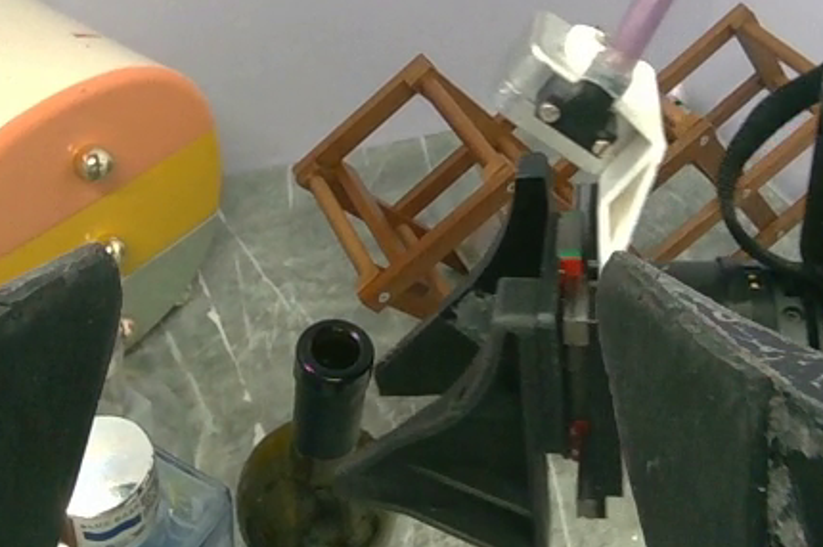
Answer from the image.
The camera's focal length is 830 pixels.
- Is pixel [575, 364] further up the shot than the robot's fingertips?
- No
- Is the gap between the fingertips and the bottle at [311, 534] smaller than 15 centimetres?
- No
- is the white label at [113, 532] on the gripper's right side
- No
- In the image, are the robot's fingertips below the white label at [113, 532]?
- No
